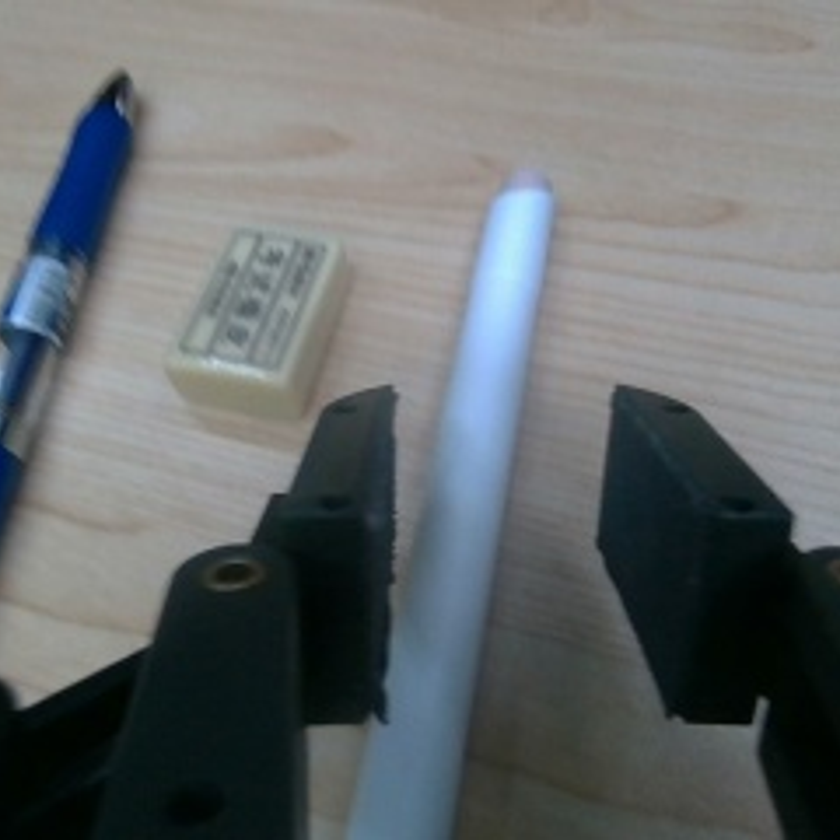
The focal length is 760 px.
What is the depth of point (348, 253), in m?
0.153
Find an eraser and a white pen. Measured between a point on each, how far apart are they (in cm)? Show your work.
Eraser: at (243, 358), depth ≈ 12.6 cm
White pen: at (425, 747), depth ≈ 9.7 cm
Difference across the image ≈ 6.0 cm
Depth difference = 12.6 - 9.7 = 2.9 cm
Distance = sqrt(difference across the image^2 + depth difference^2) = sqrt(6.0^2 + 2.9^2) = 6.7 cm
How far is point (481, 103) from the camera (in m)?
0.173
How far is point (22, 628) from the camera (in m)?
0.117
